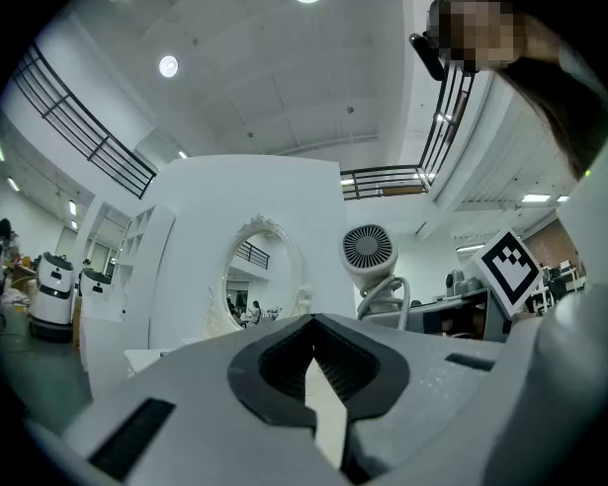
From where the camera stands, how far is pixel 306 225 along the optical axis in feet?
2.70

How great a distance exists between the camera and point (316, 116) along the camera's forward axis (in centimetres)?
352.4

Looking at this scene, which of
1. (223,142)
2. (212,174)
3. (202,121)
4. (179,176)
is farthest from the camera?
(223,142)

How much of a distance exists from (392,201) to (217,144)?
565.1 cm

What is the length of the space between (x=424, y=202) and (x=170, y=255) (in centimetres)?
371.0

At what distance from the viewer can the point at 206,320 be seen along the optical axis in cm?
74.7

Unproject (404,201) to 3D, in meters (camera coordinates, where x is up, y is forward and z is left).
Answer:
(0.778, 2.378, -1.852)

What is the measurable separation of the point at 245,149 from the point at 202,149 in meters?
1.44

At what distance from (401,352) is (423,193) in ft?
11.07

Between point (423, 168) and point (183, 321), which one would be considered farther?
point (423, 168)

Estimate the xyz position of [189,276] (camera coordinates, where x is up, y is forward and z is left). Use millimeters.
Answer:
(-245, 948, 850)

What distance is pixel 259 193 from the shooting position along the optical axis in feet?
3.42

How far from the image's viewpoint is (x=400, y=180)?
2.66m

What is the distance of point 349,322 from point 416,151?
5.07 meters

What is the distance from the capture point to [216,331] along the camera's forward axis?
27.69 inches

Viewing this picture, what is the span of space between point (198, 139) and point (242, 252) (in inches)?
199.38

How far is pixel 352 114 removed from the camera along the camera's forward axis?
3.34 meters

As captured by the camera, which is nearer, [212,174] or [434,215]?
[212,174]

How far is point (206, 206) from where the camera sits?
120.4 centimetres

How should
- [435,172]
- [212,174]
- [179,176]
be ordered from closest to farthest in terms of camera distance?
[212,174], [179,176], [435,172]

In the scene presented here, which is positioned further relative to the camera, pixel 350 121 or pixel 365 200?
pixel 350 121

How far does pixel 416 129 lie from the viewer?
271.1 centimetres

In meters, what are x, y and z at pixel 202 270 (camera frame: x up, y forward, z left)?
(-0.188, 0.923, 0.707)
